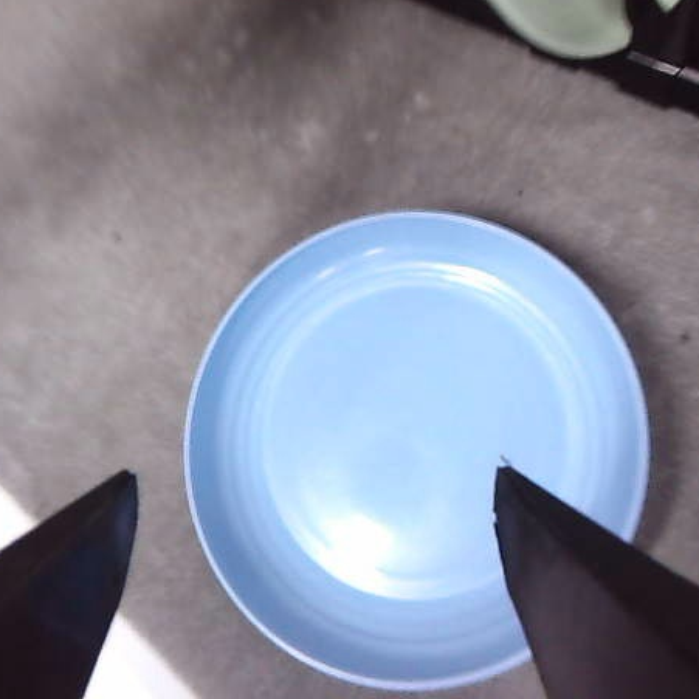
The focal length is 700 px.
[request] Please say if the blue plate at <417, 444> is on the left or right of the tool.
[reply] That's right.
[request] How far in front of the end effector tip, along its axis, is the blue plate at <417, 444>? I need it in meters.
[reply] Around 0.164 meters to go.
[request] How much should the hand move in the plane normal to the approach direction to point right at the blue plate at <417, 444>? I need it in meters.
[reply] Go 0.046 meters right and 0.089 meters down.
